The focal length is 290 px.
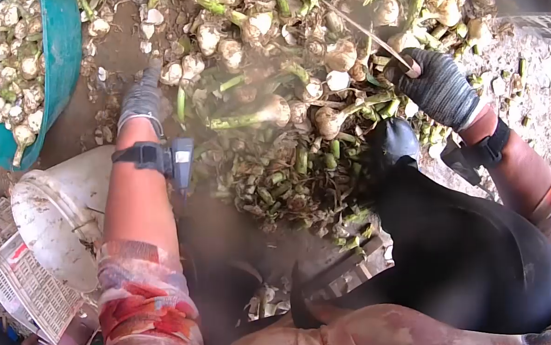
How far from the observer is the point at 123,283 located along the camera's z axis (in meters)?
0.251

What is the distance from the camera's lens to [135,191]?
0.302 metres

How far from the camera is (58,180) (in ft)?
1.293

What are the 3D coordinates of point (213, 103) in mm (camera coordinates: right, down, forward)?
(-115, -128, 513)

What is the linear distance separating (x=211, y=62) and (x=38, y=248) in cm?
56.2

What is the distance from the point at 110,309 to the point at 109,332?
2.5 cm

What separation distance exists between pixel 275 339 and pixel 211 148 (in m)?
0.381

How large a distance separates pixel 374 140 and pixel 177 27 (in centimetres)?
42.8

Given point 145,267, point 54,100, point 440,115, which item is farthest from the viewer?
point 54,100

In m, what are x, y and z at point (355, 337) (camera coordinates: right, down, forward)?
(0.066, 0.135, 0.198)

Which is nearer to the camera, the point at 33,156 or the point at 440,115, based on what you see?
the point at 440,115

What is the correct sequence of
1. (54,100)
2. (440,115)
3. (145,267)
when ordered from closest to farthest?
1. (145,267)
2. (440,115)
3. (54,100)

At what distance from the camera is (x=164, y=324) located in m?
0.236

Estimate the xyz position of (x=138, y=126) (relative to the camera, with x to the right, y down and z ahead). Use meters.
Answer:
(-0.173, -0.056, 0.327)

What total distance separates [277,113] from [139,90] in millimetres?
212

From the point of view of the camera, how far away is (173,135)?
55.8 cm

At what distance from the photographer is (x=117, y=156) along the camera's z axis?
0.315 m

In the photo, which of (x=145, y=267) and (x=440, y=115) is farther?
(x=440, y=115)

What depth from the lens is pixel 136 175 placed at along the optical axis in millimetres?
309

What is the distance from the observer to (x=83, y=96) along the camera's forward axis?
21.16 inches

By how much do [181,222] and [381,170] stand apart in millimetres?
469

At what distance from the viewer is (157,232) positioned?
30.8cm

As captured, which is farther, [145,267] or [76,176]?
[76,176]
